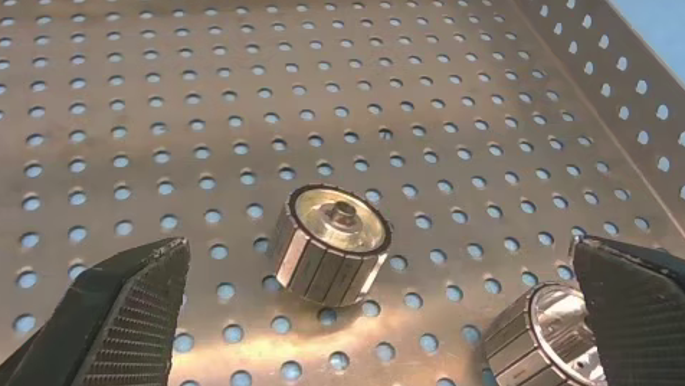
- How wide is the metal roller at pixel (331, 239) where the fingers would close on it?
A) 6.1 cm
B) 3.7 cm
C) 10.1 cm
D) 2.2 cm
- B
